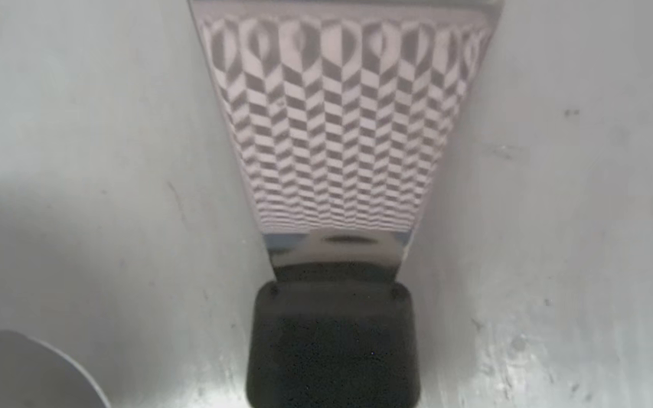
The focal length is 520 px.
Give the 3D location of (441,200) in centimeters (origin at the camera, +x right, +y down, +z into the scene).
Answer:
(2.3, -0.1, 10.6)

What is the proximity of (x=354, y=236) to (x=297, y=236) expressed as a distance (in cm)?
1.1

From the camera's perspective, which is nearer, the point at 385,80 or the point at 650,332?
the point at 385,80

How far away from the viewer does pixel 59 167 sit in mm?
103

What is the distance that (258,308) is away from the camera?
0.101 metres

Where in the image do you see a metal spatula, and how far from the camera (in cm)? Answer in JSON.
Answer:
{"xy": [347, 127], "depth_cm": 8.9}

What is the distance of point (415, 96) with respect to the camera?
0.087 metres

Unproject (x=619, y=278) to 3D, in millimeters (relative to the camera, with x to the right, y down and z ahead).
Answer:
(61, 14, 112)

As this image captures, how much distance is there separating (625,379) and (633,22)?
70mm

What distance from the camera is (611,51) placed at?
0.101m

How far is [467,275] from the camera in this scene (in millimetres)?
110

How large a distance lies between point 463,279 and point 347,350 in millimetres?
30

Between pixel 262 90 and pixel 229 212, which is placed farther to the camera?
pixel 229 212

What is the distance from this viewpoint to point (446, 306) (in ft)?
0.366

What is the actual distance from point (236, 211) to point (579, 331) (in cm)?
7.6

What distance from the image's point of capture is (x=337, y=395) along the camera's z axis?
9.7 centimetres

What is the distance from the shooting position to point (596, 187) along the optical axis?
0.351ft
